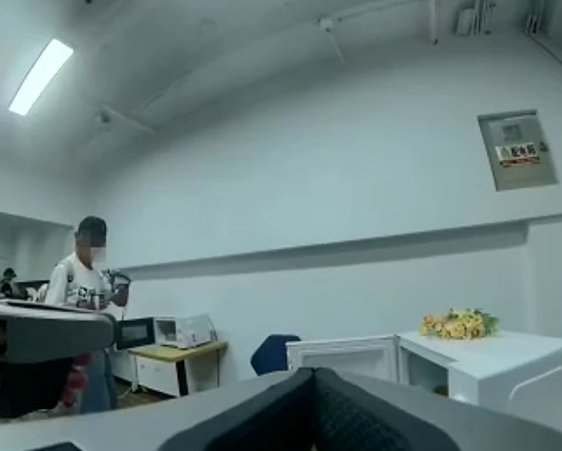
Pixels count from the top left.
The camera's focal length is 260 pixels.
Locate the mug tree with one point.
No mug tree in this image
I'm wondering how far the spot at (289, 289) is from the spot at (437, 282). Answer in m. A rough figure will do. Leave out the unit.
1.1
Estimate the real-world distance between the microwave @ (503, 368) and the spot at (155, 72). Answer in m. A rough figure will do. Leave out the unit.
3.2
